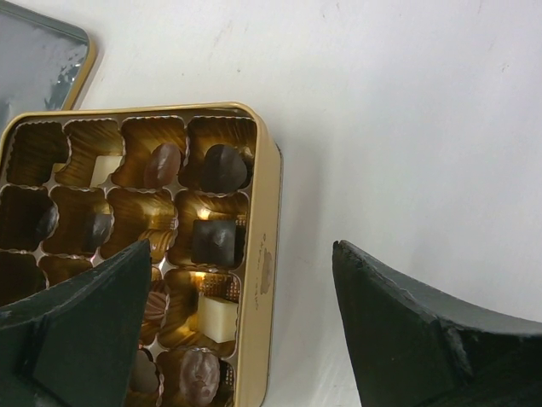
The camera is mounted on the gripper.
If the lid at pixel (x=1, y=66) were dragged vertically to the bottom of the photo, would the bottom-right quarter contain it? No
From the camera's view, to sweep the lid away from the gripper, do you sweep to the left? Yes
